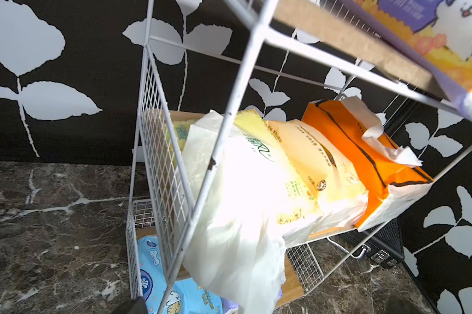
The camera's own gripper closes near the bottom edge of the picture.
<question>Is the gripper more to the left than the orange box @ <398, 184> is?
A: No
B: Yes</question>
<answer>B</answer>
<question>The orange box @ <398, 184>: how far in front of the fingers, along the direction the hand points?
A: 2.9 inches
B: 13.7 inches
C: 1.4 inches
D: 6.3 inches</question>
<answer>D</answer>
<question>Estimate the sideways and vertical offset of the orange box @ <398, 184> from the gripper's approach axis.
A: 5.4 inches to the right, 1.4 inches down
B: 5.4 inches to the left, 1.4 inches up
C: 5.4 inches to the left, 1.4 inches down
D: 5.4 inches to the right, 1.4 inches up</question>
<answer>A</answer>
